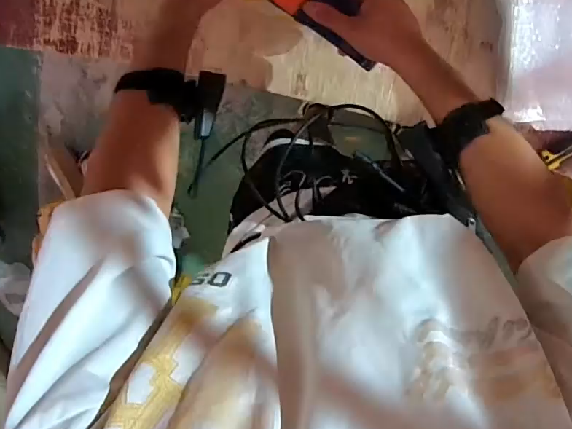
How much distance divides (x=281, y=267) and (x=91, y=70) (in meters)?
1.347

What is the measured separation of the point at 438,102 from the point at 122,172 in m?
0.317

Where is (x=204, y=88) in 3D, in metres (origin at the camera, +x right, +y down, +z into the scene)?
(-0.085, -0.127, 0.441)

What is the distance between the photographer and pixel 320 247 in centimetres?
38.8

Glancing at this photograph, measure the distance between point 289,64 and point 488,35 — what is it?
0.327m

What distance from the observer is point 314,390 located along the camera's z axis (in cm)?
23.7

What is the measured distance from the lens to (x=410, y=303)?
0.287 m

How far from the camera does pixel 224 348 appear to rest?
0.279 metres

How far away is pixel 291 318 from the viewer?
314 mm

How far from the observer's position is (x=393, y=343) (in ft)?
0.851

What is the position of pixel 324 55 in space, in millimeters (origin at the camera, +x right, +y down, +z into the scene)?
(58, -255, 690)

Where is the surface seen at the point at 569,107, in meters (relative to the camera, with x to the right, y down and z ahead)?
(0.428, -0.166, 0.573)

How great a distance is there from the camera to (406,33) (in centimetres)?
45.5

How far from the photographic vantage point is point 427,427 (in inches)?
8.04

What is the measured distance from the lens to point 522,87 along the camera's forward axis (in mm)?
572
